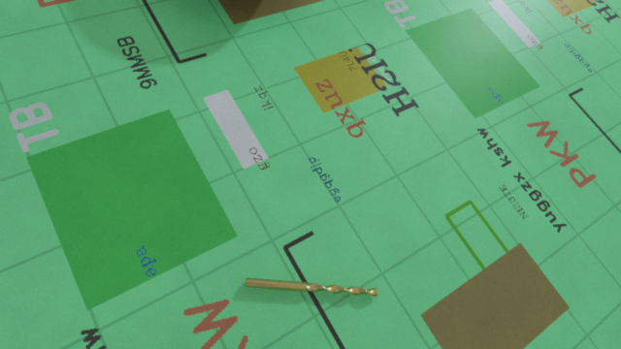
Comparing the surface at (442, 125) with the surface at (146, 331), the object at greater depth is the surface at (442, 125).
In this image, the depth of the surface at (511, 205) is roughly 22.6cm.
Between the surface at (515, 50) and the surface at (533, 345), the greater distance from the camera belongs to the surface at (515, 50).
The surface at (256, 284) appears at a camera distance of 17.4cm.
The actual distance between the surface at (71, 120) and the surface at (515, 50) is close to 27.7cm.
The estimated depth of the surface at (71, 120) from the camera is 19.1cm.
